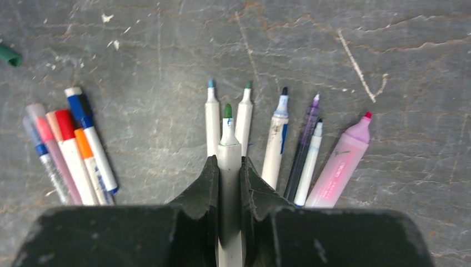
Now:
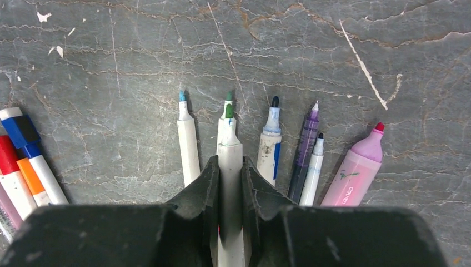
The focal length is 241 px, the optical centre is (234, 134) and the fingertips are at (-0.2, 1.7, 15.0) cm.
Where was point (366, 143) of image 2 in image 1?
[357, 128]
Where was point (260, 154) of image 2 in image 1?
[270, 132]
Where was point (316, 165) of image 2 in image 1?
[316, 144]
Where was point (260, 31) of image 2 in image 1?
[275, 36]
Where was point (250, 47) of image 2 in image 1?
[267, 47]
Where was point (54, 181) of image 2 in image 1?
[101, 149]
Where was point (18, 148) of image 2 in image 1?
[76, 120]
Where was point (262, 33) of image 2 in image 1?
[277, 37]
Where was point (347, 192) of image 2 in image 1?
[340, 167]
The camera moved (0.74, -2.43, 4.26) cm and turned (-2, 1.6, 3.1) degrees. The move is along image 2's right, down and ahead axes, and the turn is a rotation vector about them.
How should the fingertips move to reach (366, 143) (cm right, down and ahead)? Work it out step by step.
Same point in image 1: (357, 128)
Lens distortion: small
Corrected for the turn = (357, 128) rotated by (2, -1.6, -3.1) degrees = (348, 113)
Shift in y = 113 − 143 = -30 px
Pixels from centre = 113 − 134 = -21 px
Depth = (focal length × move down − pixels from centre × move ahead) ÷ shift = (241 × (-2.43) − (-21) × 4.26) ÷ (-30) = (-585.63 − (-89.46)) ÷ (-30) = -496.17 ÷ (-30) = 16.5 cm
Right of the camera ≈ 9.2 cm
Down from the camera ≈ 0.6 cm
Offset = (right, down, depth) − fingertips = (9.2, 0.6, 16.5) − (-0.2, 1.7, 15.0) = (9.4, -1.1, 1.5) cm
If I closed now, would that point be between the fingertips? no
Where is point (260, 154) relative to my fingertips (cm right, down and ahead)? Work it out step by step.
Same point in image 1: (270, 132)
Lens distortion: small
Corrected for the turn = (270, 132) rotated by (2, -1.6, -3.1) degrees = (263, 122)
Shift in y = 122 − 154 = -32 px
Pixels from centre = 122 − 134 = -12 px
Depth = (focal length × move down − pixels from centre × move ahead) ÷ shift = (241 × (-2.43) − (-12) × 4.26) ÷ (-32) = (-585.63 − (-51.12)) ÷ (-32) = -534.51 ÷ (-32) = 16.7 cm
Right of the camera = (x − centre x) × depth ÷ focal length = (260 − 234) × 16.7 ÷ 241 = 1.8 cm
Down from the camera = (y − centre y) × depth ÷ focal length = (154 − 134) × 16.7 ÷ 241 = 1.4 cm
Offset = (right, down, depth) − fingertips = (1.8, 1.4, 16.7) − (-0.2, 1.7, 15.0) = (2.0, -0.3, 1.7) cm
If I closed now, would that point be between the fingertips? maybe
